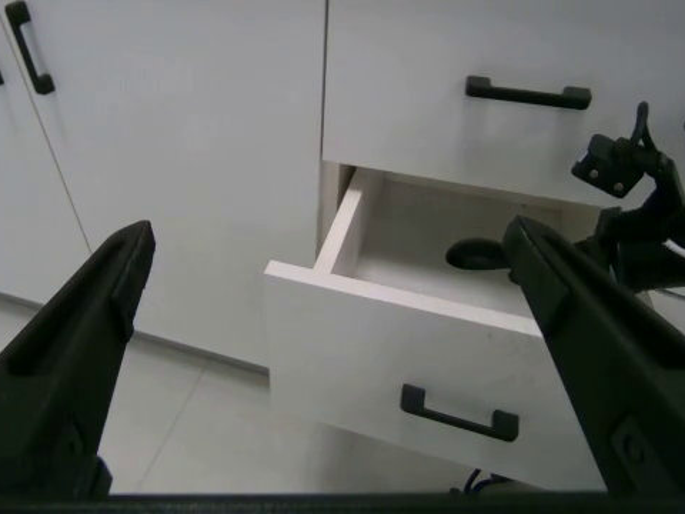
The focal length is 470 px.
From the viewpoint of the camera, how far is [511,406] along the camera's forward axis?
422mm

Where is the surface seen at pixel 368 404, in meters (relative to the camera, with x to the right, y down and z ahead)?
(0.025, 0.149, 0.475)

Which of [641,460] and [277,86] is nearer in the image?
[641,460]

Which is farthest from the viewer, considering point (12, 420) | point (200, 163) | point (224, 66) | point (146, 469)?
point (146, 469)

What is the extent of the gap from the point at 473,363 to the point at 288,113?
0.312m

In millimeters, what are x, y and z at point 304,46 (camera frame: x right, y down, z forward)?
(-38, -205, 457)

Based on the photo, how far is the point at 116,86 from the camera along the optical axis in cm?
52.6

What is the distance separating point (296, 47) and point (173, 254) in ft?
1.187

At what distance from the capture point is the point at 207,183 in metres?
0.584

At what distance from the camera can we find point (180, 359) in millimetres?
896

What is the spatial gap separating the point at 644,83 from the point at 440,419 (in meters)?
0.337

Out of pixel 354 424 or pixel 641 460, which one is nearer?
pixel 641 460

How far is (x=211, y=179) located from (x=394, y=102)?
0.246 m

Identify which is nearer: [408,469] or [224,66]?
[224,66]

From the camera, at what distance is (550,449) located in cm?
45.1

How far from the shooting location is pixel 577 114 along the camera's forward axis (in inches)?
17.69

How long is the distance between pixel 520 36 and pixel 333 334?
0.304 metres

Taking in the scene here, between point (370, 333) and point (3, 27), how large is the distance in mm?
541

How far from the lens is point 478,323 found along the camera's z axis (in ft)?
1.218

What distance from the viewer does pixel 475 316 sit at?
375mm

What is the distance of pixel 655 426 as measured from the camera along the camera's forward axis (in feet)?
0.266

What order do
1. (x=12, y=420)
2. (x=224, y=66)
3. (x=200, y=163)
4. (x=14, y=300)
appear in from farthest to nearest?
(x=14, y=300)
(x=200, y=163)
(x=224, y=66)
(x=12, y=420)

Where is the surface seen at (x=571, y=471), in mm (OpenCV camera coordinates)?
(218, 207, 468)
